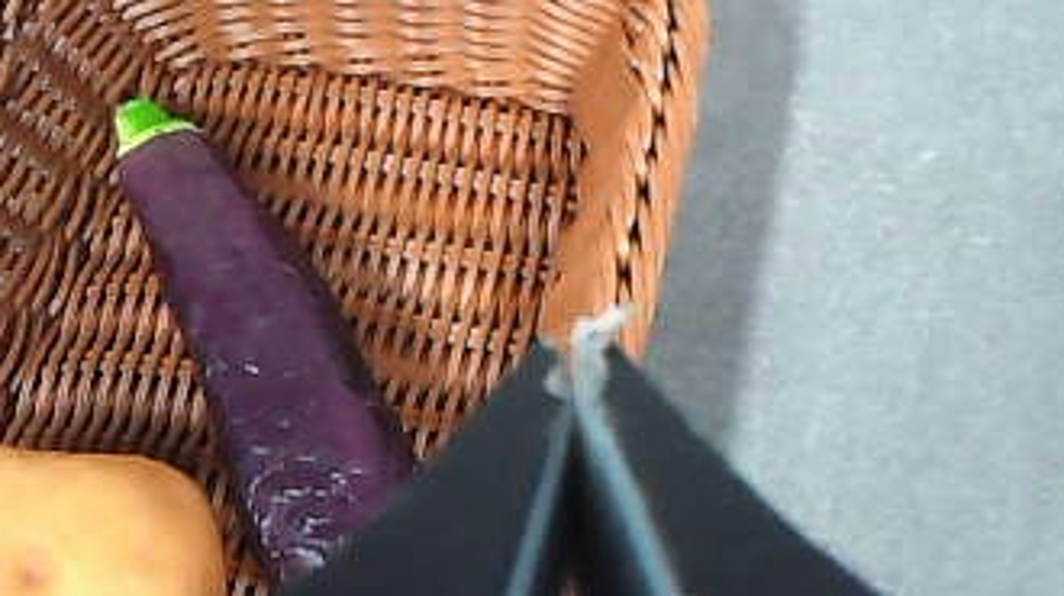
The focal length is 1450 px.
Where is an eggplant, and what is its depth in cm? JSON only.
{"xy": [262, 339], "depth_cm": 33.1}
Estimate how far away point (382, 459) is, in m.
0.32
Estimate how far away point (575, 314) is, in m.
0.33
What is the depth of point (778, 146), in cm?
39.8
